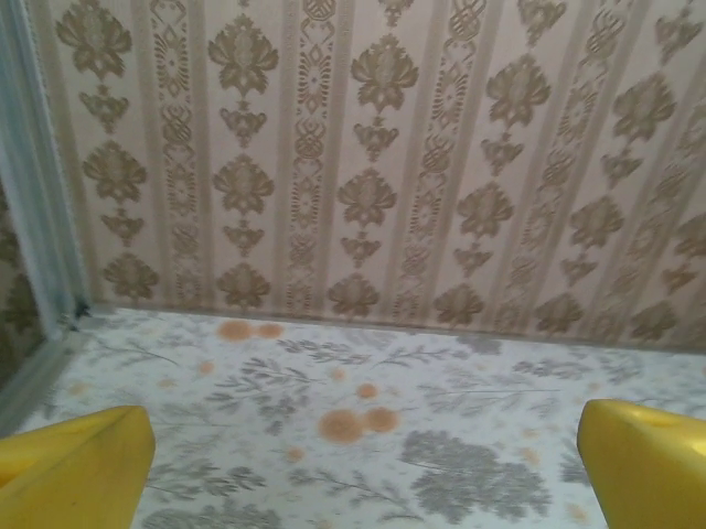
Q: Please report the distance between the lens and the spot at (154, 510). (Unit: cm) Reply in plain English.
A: I'd estimate 31.7 cm.
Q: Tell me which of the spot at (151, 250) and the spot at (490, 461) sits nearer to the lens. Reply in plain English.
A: It's the spot at (490, 461).
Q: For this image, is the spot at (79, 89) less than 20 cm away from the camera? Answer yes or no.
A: no
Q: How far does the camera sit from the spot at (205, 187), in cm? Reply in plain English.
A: Estimated at 48.6 cm.
